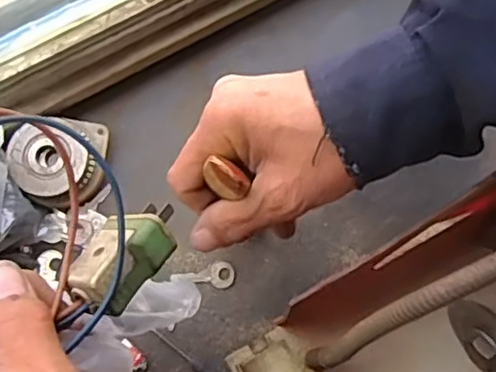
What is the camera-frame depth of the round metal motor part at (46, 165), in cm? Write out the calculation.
Edges: (5, 152), (108, 152)
Real span across the line of sight ~ 7.3 cm
Span in the image = 108 - 5 = 103 px
Focal length ~ 620 px
Distance from the camera = focal length * real span / span in the image = 620 * 7.3 / 103 = 43.9 cm
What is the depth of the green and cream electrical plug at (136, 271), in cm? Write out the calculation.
Edges: (158, 215), (83, 301)
Real span across the line of sight ~ 4.8 cm
Span in the image = sqrt((158 - 83)**2 + (301 - 215)**2) = 114 px
Distance from the camera = focal length * real span / span in the image = 620 * 4.8 / 114 = 26.1 cm
